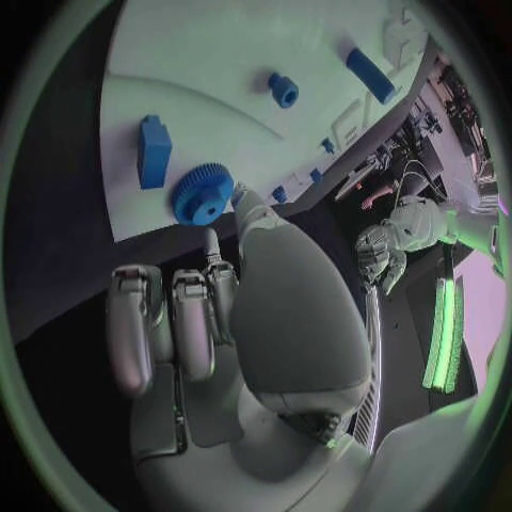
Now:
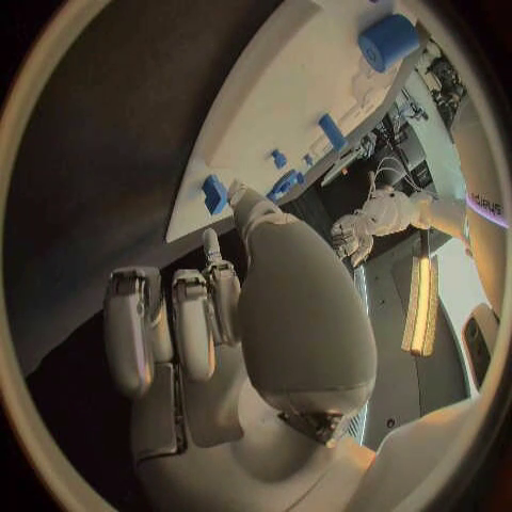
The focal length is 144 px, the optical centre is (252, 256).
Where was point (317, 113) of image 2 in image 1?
[344, 37]
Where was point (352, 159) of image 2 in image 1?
[367, 173]
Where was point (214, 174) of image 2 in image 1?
[164, 118]
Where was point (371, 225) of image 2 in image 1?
[403, 238]
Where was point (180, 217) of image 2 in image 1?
[126, 200]
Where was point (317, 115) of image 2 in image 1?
[344, 43]
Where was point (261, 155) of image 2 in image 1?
[251, 81]
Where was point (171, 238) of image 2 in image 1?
[124, 235]
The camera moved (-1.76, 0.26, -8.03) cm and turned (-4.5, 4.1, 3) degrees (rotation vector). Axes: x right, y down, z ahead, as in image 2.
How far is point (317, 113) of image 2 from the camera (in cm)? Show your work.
In image 1: (344, 37)
Lens distortion: too large to triangulate
Estimated depth ≈ 11.1 cm
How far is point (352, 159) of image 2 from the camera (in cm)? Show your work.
In image 1: (367, 173)
Lens distortion: too large to triangulate
Estimated depth ≈ 124.6 cm
